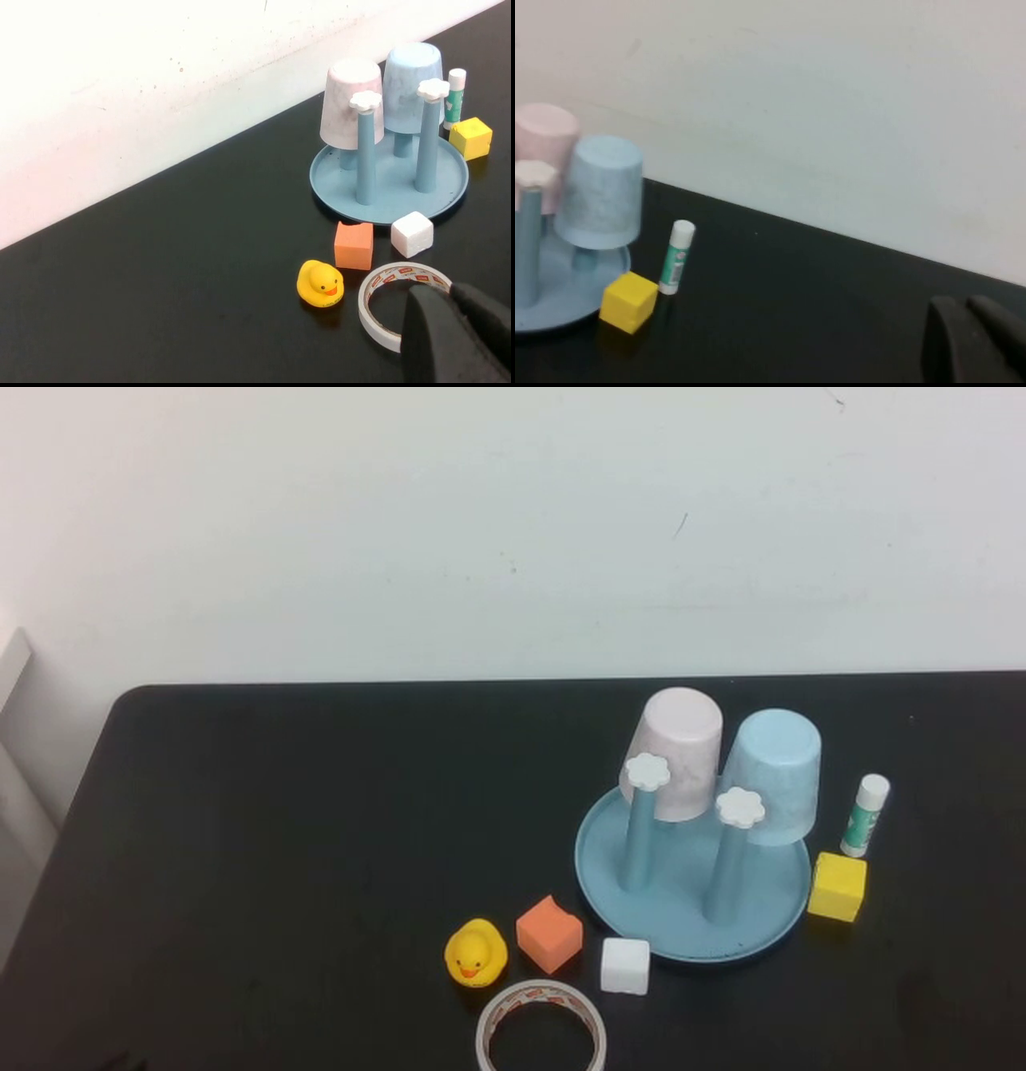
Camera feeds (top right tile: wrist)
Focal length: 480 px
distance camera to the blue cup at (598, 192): 37 cm.
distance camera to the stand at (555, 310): 38 cm.
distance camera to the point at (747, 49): 53 cm.
